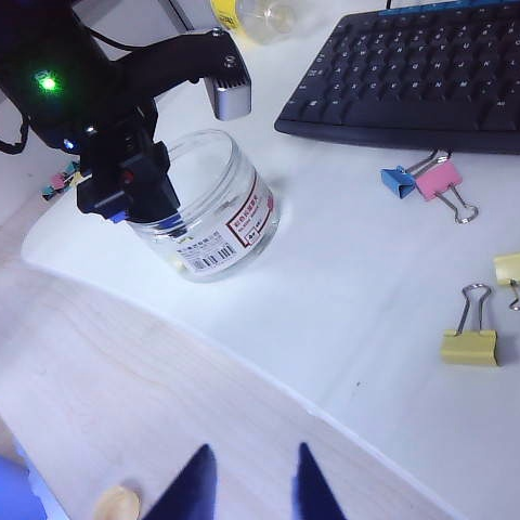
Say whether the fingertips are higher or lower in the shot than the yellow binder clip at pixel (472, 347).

The fingertips are lower in the shot.

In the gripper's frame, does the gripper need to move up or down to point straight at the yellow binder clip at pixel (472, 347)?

It's down.

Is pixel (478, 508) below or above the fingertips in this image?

Pixel (478, 508) appears below the fingertips in the image.

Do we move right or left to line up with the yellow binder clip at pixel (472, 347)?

Right, no doubt.

